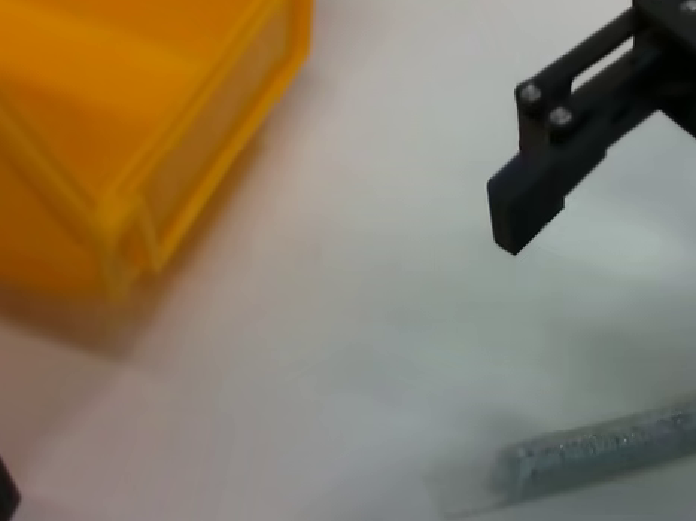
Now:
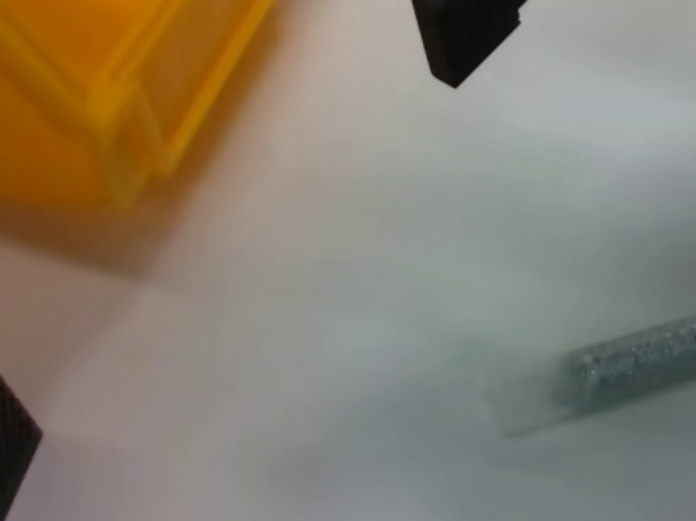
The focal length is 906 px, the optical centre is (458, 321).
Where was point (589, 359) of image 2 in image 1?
[523, 453]
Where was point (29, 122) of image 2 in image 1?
[42, 225]
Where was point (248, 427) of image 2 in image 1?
[212, 502]
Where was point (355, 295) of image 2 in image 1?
[317, 384]
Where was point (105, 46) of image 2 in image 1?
[105, 147]
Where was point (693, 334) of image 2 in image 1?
[614, 436]
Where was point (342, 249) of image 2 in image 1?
[308, 342]
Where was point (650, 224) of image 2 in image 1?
[584, 333]
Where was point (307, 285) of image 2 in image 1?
[275, 373]
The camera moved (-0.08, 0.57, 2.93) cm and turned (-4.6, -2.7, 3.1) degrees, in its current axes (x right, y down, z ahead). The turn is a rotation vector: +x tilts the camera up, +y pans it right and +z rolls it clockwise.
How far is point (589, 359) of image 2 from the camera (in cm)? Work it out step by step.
Same point in image 1: (523, 453)
Lens distortion: small
With the camera's turn undone = (523, 453) rotated by (4.6, 2.7, -3.1) degrees = (570, 375)
Shift in x = 570 - 589 = -19 px
Pixels from centre = 570 - 458 = 112 px
Depth = (focal length * move right - pixels from centre * move ahead) / shift = (906 * (-0.08) - 112 * 2.93) / (-19) = (-72.48 - 328.16) / (-19) = -400.64 / (-19) = 21.1 cm
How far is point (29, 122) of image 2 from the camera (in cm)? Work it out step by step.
Same point in image 1: (42, 225)
Lens distortion: small
With the camera's turn undone = (42, 225) rotated by (4.6, 2.7, -3.1) degrees = (82, 175)
Shift in x = 82 - 29 = 53 px
Pixels from centre = 82 - 458 = -376 px
Depth = (focal length * move right - pixels from centre * move ahead) / shift = (906 * (-0.08) - (-376) * 2.93) / 53 = (-72.48 - (-1101.68)) / 53 = 1029.2 / 53 = 19.4 cm
